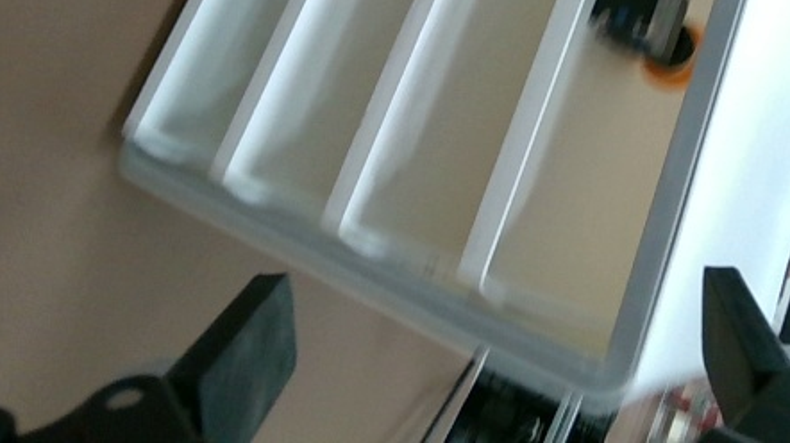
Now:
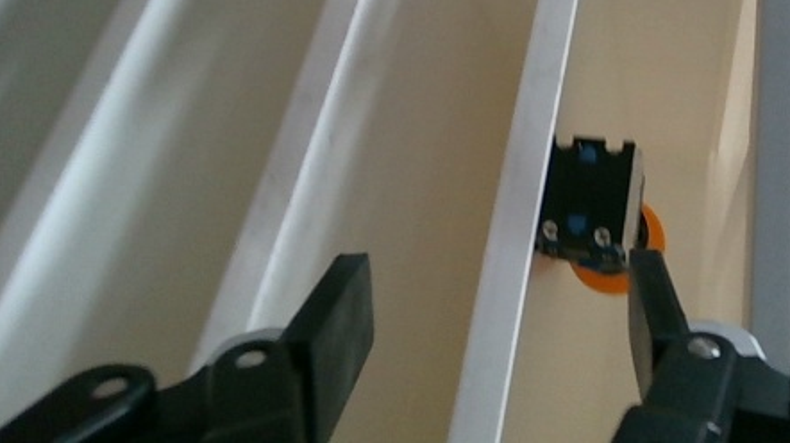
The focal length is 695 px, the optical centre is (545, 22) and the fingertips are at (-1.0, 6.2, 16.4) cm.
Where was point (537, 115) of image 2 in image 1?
out of view
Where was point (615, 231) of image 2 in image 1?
[644, 27]
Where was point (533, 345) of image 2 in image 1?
[604, 113]
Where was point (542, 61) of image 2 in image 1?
out of view
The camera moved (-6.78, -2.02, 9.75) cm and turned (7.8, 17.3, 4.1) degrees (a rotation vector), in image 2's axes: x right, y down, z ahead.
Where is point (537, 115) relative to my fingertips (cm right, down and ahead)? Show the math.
Same point in image 1: out of view, so can't triangulate
Estimated depth ≈ 19.4 cm
Right of the camera = (x - centre x) · depth / focal length = (537 - 545) · 19.4 / 695 = -0.2 cm
Down from the camera = (y - centre y) · depth / focal length = (115 - 22) · 19.4 / 695 = 2.6 cm
Offset = (right, down, depth) - fingertips = (-0.2, 2.6, 19.4) - (-1.0, 6.2, 16.4) = (0.8, -3.6, 3.0) cm
Would the fingertips close on that exact spot? no
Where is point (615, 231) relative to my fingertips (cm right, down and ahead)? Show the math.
Same point in image 1: (644, 27)
Lens distortion: small
Without the rotation = (644, 27) rotated by (-7.8, -17.3, -4.1) degrees = (436, 124)
Parallax in x = 436 - 615 = -179 px
Pixels from centre = 436 - 545 = -109 px
Depth = (focal length · move right - pixels from centre · move ahead) / parallax = (695 · (-6.78) - (-109) · 9.75) / (-179) = (-4712.1 - (-1062.75)) / (-179) = -3649.35 / (-179) = 20.4 cm
Right of the camera = (x - centre x) · depth / focal length = (615 - 545) · 20.4 / 695 = 2.1 cm
Down from the camera = (y - centre y) · depth / focal length = (231 - 22) · 20.4 / 695 = 6.1 cm
Offset = (right, down, depth) - fingertips = (2.1, 6.1, 20.4) - (-1.0, 6.2, 16.4) = (3.1, -0.1, 4.0) cm
Would the fingertips close on that exact spot? no
